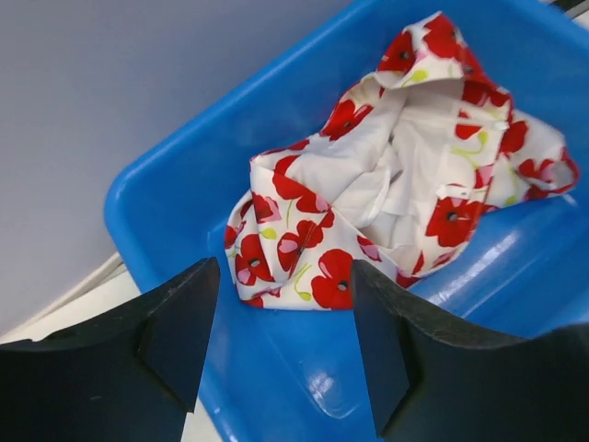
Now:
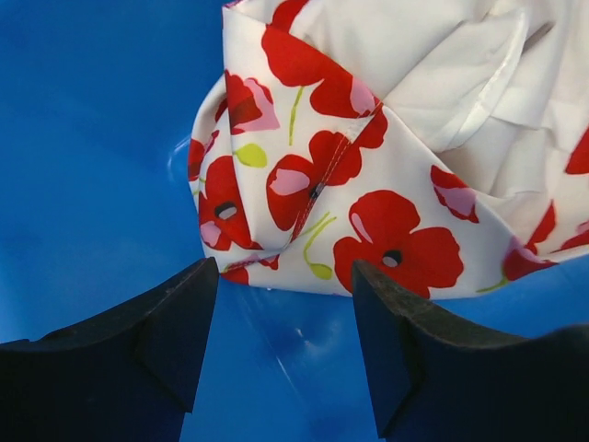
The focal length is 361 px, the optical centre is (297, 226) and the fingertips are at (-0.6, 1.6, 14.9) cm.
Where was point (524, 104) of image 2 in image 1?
[394, 205]
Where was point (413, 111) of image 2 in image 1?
[345, 210]
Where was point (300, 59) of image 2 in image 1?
[291, 187]
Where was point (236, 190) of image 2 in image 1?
[261, 251]
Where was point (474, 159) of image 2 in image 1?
[376, 231]
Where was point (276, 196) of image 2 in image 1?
[282, 253]
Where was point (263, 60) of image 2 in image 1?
[273, 188]
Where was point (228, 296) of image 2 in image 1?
[251, 315]
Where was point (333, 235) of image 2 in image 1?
[310, 275]
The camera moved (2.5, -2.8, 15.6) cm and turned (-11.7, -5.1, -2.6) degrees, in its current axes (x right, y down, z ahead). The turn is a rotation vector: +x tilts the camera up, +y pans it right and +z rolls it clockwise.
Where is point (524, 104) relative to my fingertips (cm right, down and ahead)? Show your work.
Match in image 1: (394, 205)
Lens distortion: small
Corrected for the turn = (394, 205) rotated by (11.7, 5.1, 2.6) degrees = (436, 133)
Shift in x = 436 - 524 = -88 px
Pixels from centre = 436 - 297 = 139 px
Depth = (focal length * move right - pixels from centre * move ahead) / shift = (361 * 2.5 - 139 * 15.6) / (-88) = (902.5 - 2168.4) / (-88) = -1265.9 / (-88) = 14.4 cm
Right of the camera = (x - centre x) * depth / focal length = (524 - 297) * 14.4 / 361 = 9.1 cm
Down from the camera = (y - centre y) * depth / focal length = (104 - 226) * 14.4 / 361 = -4.9 cm
Offset = (right, down, depth) - fingertips = (9.1, -4.9, 14.4) - (-0.6, 1.6, 14.9) = (9.7, -6.5, -0.5) cm
If I closed now, would that point be between the fingertips? no
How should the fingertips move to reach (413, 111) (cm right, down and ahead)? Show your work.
Match in image 1: (345, 210)
Lens distortion: small
Corrected for the turn = (345, 210) rotated by (11.7, 5.1, 2.6) degrees = (383, 137)
Shift in x = 383 - 413 = -30 px
Pixels from centre = 383 - 297 = 86 px
Depth = (focal length * move right - pixels from centre * move ahead) / shift = (361 * 2.5 - 86 * 15.6) / (-30) = (902.5 - 1341.6) / (-30) = -439.1 / (-30) = 14.6 cm
Right of the camera = (x - centre x) * depth / focal length = (413 - 297) * 14.6 / 361 = 4.7 cm
Down from the camera = (y - centre y) * depth / focal length = (111 - 226) * 14.6 / 361 = -4.7 cm
Offset = (right, down, depth) - fingertips = (4.7, -4.7, 14.6) - (-0.6, 1.6, 14.9) = (5.3, -6.3, -0.3) cm
If I closed now, would that point be between the fingertips? no
